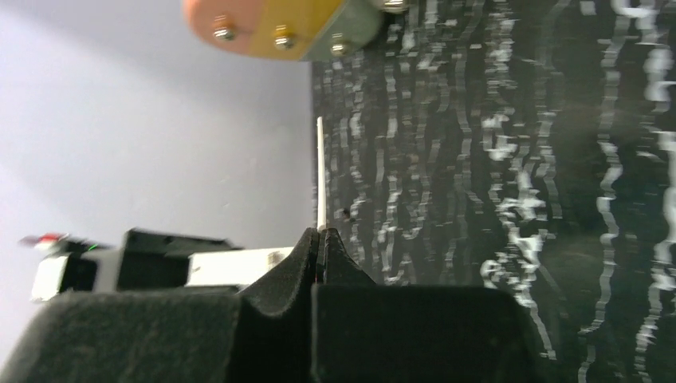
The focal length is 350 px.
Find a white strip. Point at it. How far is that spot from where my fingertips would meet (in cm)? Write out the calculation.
Where the fingertips would meet: pixel (320, 236), depth ≈ 14.9 cm
White strip: pixel (219, 267), depth ≈ 31.3 cm
Ahead = object depth − fingertip depth = 31.3 − 14.9 = 16.4 cm
Right of the fingertips ≈ -10.0 cm
Down from the fingertips ≈ 4.8 cm
Distance = √(ahead² + right² + down²) = √(16.4² + (-10.0)² + 4.8²) = 19.8 cm
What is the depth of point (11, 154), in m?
0.65
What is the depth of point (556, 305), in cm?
26.2
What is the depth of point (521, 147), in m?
0.28
